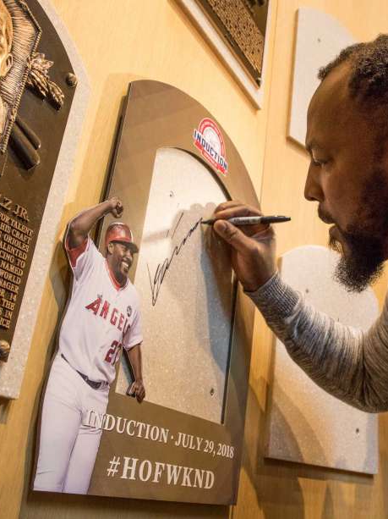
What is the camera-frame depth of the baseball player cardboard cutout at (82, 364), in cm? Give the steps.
Edges: (119, 200), (80, 495)
Actual span across the line of sight ≈ 40.0 cm
Apparent span = √((119 − 80)² + (495 − 200)²) = 298 px
Focal length ≈ 520 px
Depth = focal length × actual span / apparent span = 520 × 40.0 / 298 = 69.8 cm
